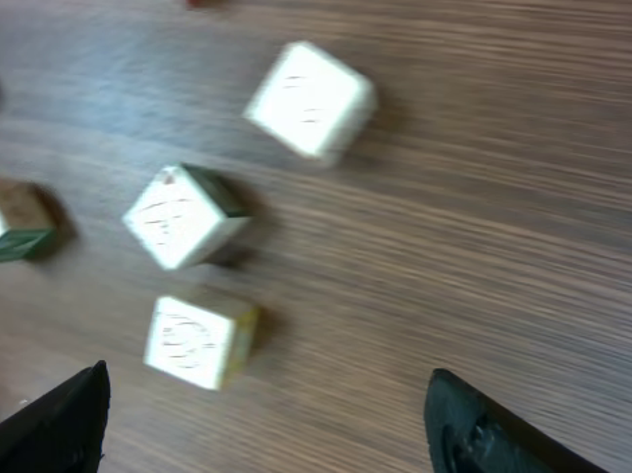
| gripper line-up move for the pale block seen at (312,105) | right: 15mm, then up: 48mm |
